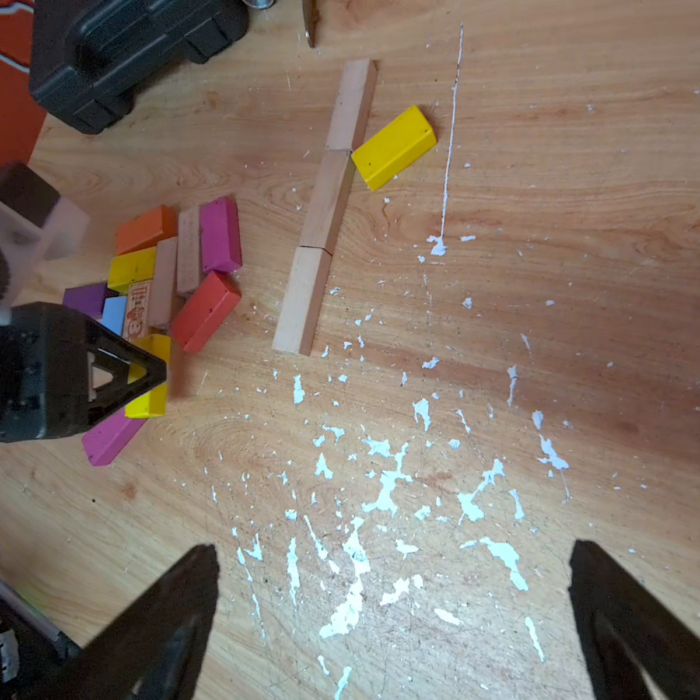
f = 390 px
If columns are counted from the image's right edge, is the yellow block @ [405, 139]'s column number minus the magenta block @ [222, 258]'s negative or positive? Negative.
If the photo is rotated 180 degrees, on which side of the red block @ [214, 300] does the yellow block @ [405, 139] appear, left or right? Left.
Were the photo reflected across its horizontal midline, where would the orange block @ [148, 229] end up, right or left? Left.
Are both of these false from the camera's view: 'the red block @ [214, 300] is right of the gripper' and 'the gripper is left of the red block @ [214, 300]'? Yes.
